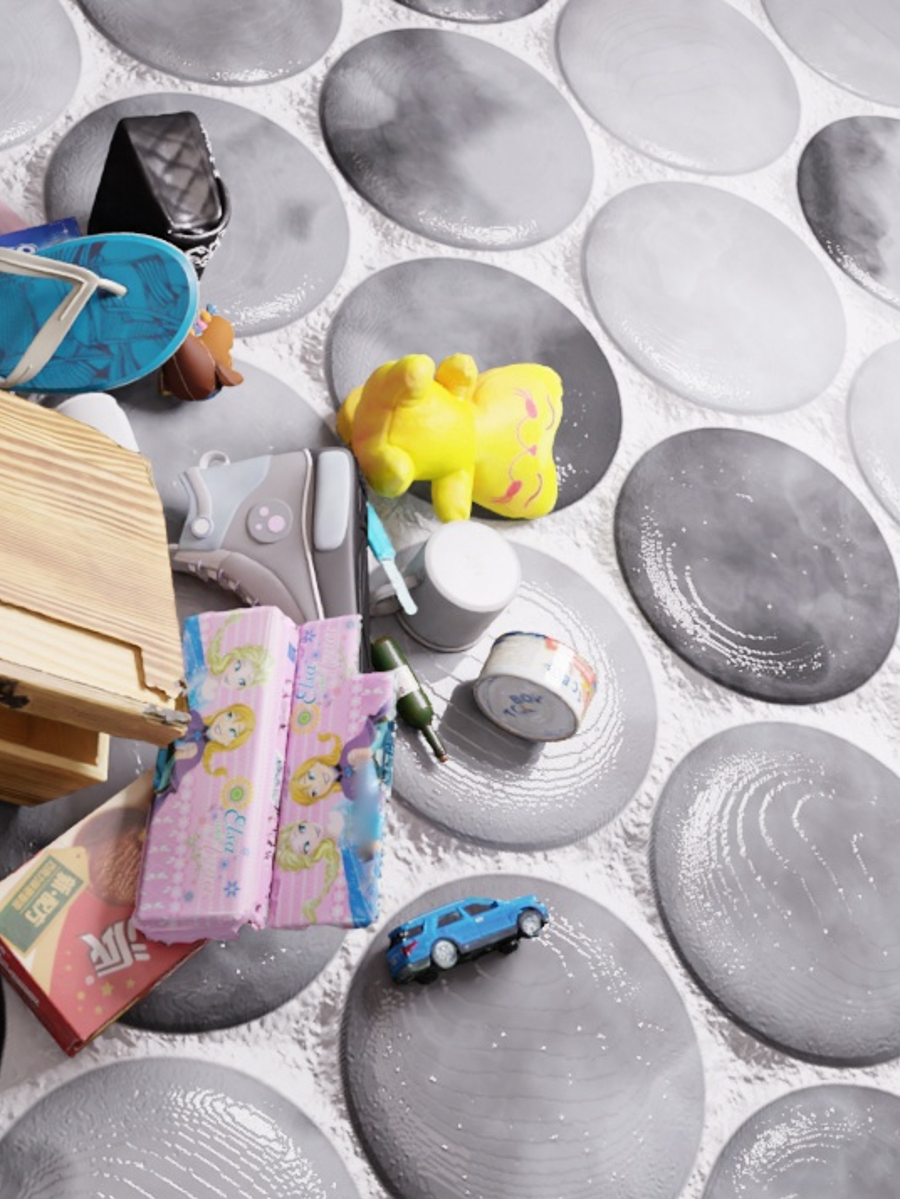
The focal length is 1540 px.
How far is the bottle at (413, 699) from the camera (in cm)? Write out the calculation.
Edge pixels: (381, 637), (441, 763)
Real size ≈ 10.5 cm
Apparent size = √((441 - 381)² + (763 - 637)²) = 140 px
Depth = focal length × real size / apparent size = 1540 × 10.5 / 140 = 115.5 cm
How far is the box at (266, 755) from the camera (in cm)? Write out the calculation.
Edge pixels: (268, 606), (270, 928)
Real size ≈ 20.9 cm
Apparent size = √((270 - 268)² + (928 - 606)²) = 322 px
Depth = focal length × real size / apparent size = 1540 × 20.9 / 322 = 100.0 cm
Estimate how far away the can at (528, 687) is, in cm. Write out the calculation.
Edge pixels: (484, 661), (586, 712)
Real size ≈ 8.6 cm
Apparent size = √((586 - 484)² + (712 - 661)²) = 114 px
Depth = focal length × real size / apparent size = 1540 × 8.6 / 114 = 116.2 cm
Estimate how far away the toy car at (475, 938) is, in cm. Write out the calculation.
Edge pixels: (386, 958), (545, 906)
Real size ≈ 11.7 cm
Apparent size = √((545 - 386)² + (958 - 906)²) = 167 px
Depth = focal length × real size / apparent size = 1540 × 11.7 / 167 = 107.9 cm
